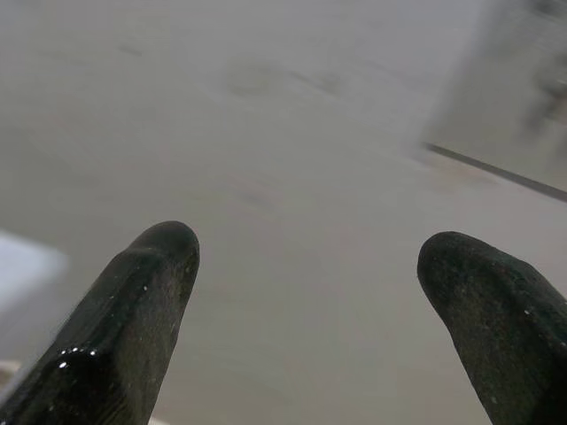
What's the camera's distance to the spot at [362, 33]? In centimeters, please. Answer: Somewhere near 41 centimeters.
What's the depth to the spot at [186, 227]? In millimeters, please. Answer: 99 millimeters, roughly.
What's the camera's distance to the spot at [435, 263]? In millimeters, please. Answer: It's 95 millimeters away.
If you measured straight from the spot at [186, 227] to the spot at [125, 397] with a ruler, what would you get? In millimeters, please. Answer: roughly 46 millimeters
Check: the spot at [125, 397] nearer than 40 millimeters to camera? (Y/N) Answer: N
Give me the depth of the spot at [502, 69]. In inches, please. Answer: Looks like 15 inches.
